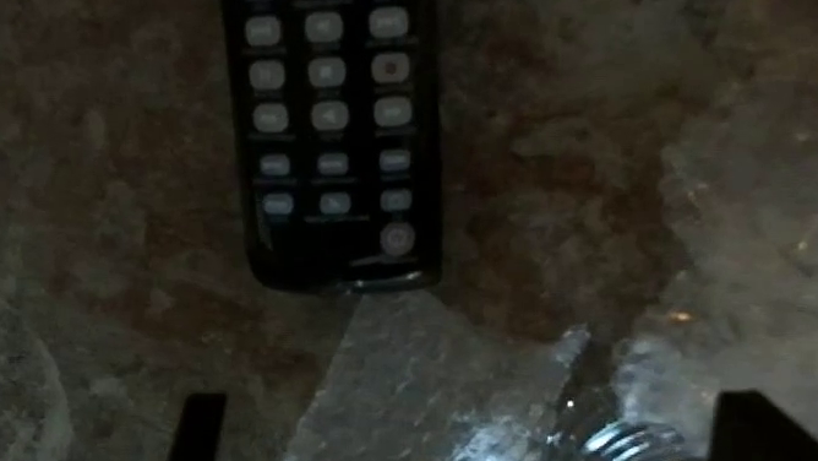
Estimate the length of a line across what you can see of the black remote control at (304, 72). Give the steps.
True size ~ 4.4 cm
Opposite edges: (230, 78), (435, 64)
Apparent size = sqrt((435 - 230)**2 + (78 - 64)**2) = 205 px
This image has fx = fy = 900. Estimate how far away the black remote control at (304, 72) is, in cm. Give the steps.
Depth = focal length * true size / apparent size = 900 * 4.4 / 205 = 19.3 cm
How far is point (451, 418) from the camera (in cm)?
25.3
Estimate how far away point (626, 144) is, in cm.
21.9
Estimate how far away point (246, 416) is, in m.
0.262
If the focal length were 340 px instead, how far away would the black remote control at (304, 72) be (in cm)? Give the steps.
Depth = focal length * true size / apparent size = 340 * 4.4 / 205 = 7.3 cm
